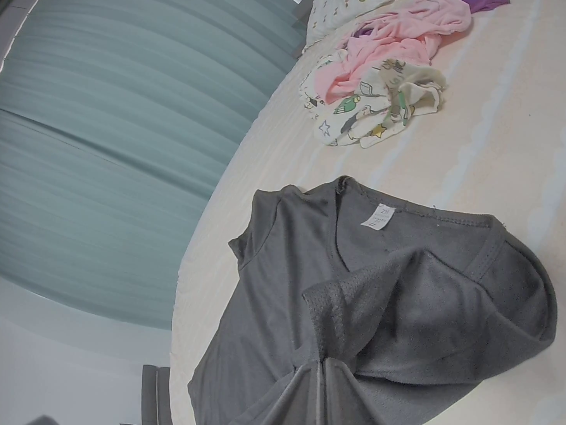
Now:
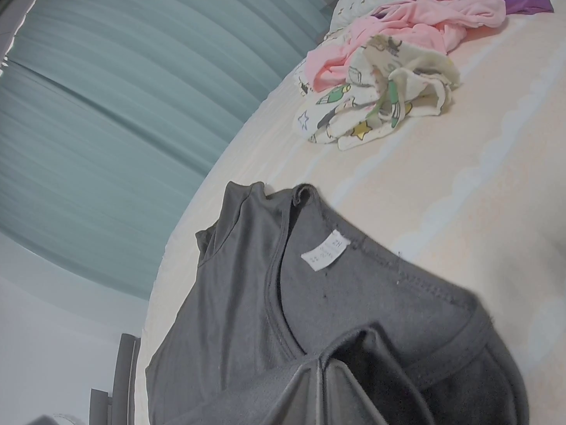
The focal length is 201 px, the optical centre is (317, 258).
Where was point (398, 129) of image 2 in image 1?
[408, 126]
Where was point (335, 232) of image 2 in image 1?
[381, 204]
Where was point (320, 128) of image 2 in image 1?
[343, 133]
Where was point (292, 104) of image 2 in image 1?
[296, 117]
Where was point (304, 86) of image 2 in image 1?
[313, 100]
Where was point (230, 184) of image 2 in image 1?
[257, 192]
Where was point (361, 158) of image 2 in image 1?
[383, 151]
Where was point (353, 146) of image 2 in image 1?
[374, 143]
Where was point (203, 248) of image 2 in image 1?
[240, 254]
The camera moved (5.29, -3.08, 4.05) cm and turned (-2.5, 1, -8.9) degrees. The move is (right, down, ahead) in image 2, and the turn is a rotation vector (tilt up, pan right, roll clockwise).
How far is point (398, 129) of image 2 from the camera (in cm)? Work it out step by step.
In image 1: (408, 126)
Lens distortion: too large to triangulate
Depth ≈ 14.7 cm
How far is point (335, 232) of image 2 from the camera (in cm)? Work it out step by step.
In image 1: (381, 204)
Lens distortion: small
Without the rotation = (381, 204) rotated by (2.5, -1, 8.9) degrees = (386, 205)
Shift in x = 386 - 335 = 51 px
Pixels from centre = 386 - 317 = 69 px
Depth = (focal length × move right - pixels from centre × move ahead) / shift = (201 × 5.29 - 69 × 4.05) / 51 = (1063.29 - 279.45) / 51 = 783.84 / 51 = 15.4 cm
